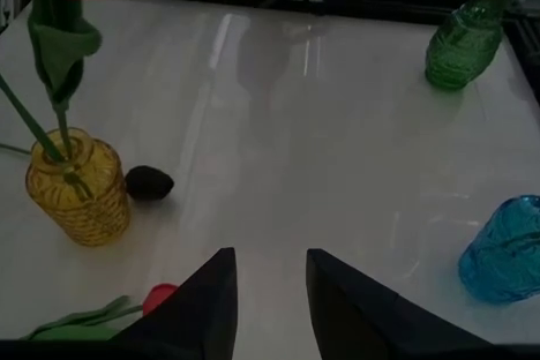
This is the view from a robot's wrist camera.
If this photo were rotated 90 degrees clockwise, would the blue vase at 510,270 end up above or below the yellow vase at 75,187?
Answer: below
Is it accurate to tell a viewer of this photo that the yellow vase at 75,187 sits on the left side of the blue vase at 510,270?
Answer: yes
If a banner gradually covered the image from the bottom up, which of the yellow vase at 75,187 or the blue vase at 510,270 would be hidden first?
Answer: the blue vase
